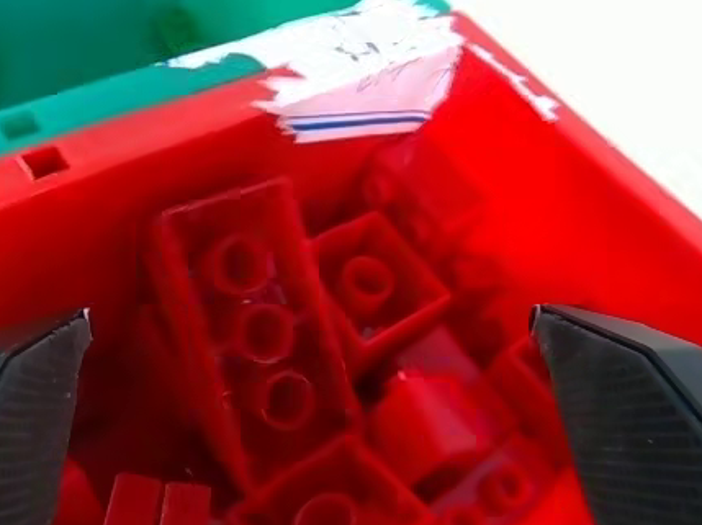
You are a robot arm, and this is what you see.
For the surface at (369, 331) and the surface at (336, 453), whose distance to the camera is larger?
The surface at (369, 331).

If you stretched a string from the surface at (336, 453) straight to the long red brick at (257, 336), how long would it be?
3.1 centimetres.

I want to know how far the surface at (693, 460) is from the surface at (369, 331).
9.9 centimetres.

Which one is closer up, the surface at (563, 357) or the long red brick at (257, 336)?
The surface at (563, 357).

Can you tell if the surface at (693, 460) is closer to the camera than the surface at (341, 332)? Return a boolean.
True

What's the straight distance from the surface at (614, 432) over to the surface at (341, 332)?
7.8 centimetres.

